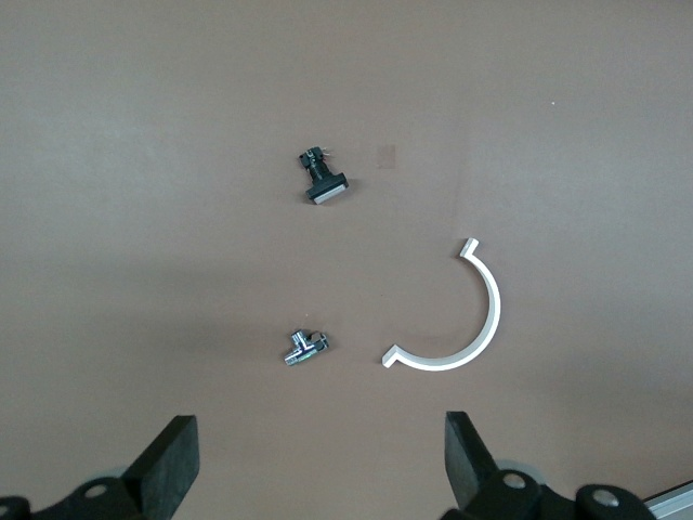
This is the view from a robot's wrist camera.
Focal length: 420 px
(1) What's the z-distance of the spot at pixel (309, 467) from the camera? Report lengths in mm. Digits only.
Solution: 565
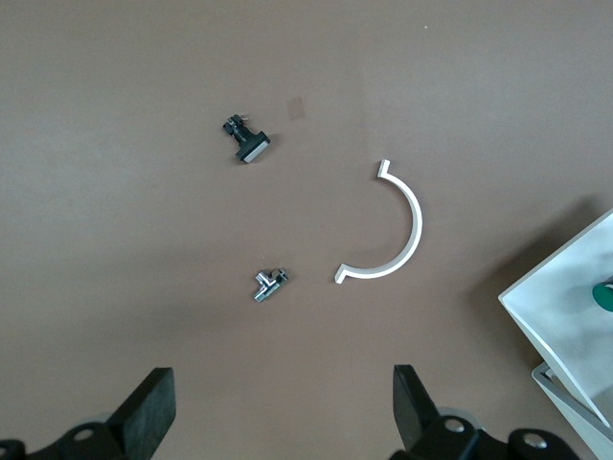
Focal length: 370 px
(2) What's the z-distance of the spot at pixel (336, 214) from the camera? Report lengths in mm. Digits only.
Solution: 558
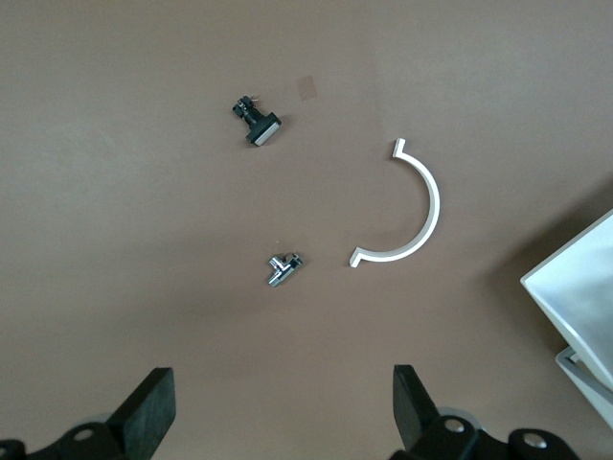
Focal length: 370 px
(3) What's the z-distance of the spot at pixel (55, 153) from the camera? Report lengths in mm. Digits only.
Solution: 541
